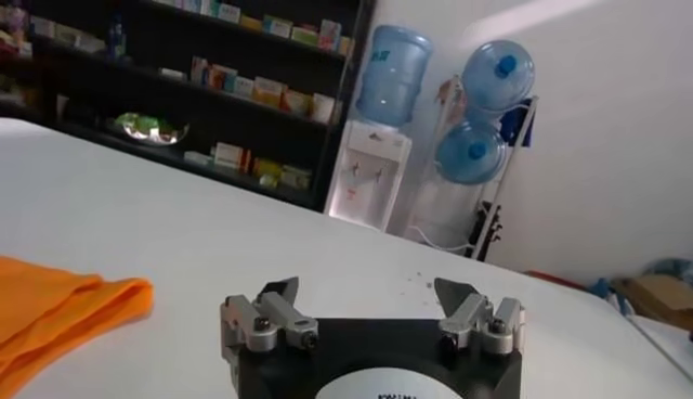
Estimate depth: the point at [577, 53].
About 5 feet
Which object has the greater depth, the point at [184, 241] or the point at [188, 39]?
The point at [188, 39]
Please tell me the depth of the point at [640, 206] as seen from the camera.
About 6 feet
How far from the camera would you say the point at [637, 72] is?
About 5 feet
